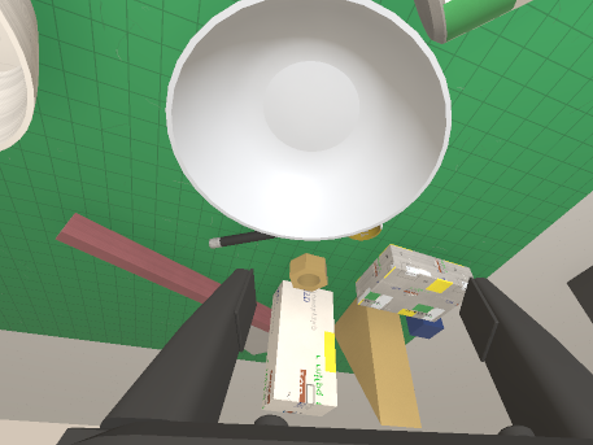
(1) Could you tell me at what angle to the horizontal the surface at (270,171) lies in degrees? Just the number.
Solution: 43
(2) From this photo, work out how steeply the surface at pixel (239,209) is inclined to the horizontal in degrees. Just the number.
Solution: 69
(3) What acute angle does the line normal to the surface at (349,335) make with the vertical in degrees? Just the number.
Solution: 90
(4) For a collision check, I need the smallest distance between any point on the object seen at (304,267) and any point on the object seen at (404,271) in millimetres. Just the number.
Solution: 42
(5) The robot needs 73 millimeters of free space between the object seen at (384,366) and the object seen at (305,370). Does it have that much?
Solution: No
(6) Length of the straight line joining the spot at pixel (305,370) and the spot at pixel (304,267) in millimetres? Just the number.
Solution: 101
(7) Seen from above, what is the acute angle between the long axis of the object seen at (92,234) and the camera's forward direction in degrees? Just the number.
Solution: 48
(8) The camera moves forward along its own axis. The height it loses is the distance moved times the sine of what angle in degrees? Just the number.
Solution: 44
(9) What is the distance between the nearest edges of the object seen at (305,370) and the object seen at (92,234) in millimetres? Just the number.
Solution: 27
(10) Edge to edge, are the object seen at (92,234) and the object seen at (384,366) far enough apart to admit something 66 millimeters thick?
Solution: No
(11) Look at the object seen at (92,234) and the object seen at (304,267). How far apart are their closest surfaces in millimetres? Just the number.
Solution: 79
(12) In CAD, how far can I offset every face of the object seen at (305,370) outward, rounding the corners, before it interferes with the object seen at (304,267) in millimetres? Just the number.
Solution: 18
